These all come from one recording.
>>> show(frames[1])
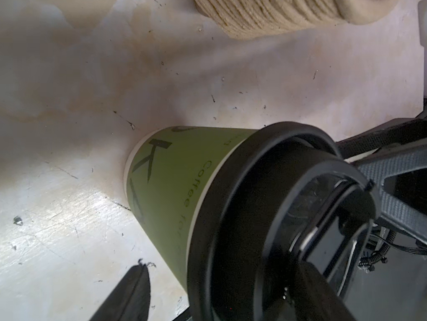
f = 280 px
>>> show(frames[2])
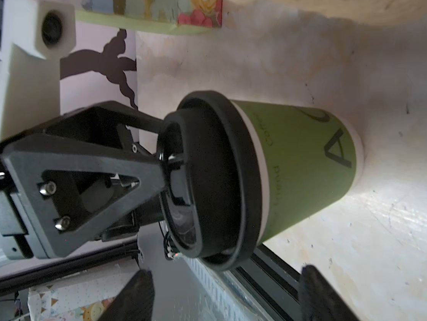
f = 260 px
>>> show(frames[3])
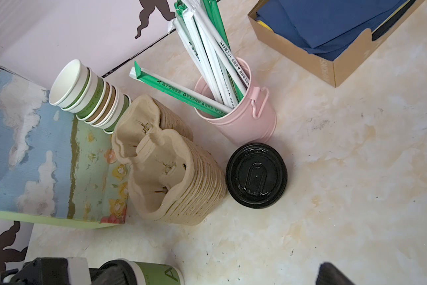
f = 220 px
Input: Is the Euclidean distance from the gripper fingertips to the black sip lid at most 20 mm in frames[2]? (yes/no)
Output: No
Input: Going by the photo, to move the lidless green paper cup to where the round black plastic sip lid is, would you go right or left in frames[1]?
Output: Right
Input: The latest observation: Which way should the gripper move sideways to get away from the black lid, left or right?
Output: Left
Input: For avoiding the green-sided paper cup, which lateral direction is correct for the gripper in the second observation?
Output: Left
